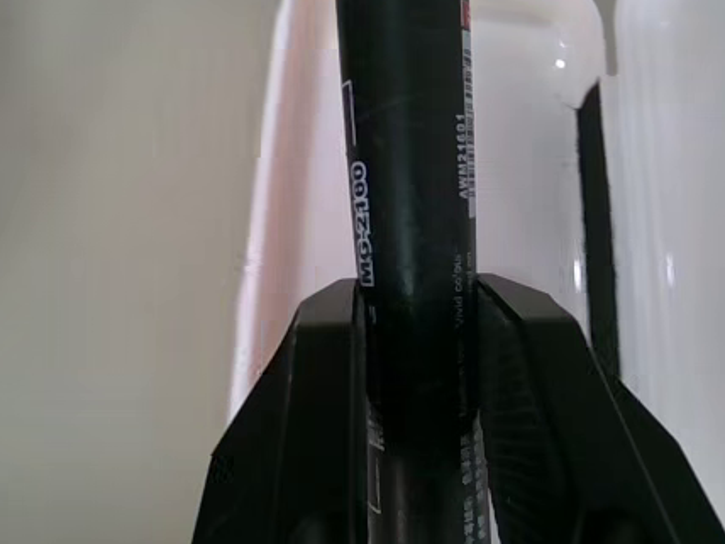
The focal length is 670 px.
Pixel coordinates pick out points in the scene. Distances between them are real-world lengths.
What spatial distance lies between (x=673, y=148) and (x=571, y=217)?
0.030 m

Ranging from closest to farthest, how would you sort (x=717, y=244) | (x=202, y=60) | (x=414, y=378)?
(x=414, y=378)
(x=717, y=244)
(x=202, y=60)

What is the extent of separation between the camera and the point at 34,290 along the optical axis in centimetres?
15.9

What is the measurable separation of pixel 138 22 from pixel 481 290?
13.9 centimetres

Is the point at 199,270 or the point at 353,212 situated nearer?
the point at 353,212

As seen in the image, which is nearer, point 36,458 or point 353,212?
point 353,212

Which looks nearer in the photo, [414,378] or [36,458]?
[414,378]

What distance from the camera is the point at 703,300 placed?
14.4cm

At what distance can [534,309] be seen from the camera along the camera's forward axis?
8.5cm

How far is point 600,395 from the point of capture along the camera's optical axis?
0.069m

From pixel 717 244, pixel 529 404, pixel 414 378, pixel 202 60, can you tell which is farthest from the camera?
pixel 202 60

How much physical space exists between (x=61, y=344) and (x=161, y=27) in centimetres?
9.0

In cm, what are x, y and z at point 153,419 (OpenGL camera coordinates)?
(-4.8, -3.4, -15.5)

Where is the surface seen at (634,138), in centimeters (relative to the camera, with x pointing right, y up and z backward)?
(6.9, 3.4, -16.7)

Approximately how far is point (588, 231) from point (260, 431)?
126 mm

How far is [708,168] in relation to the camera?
0.146 m

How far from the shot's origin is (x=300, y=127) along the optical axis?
0.560ft

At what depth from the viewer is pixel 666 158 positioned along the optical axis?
6.22 inches

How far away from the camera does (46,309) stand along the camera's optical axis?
158mm

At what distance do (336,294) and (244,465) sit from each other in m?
0.035

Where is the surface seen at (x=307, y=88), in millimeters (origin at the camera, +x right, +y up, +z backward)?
(-14, 48, -174)

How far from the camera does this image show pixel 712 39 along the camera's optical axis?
0.484ft

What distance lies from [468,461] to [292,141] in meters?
0.101
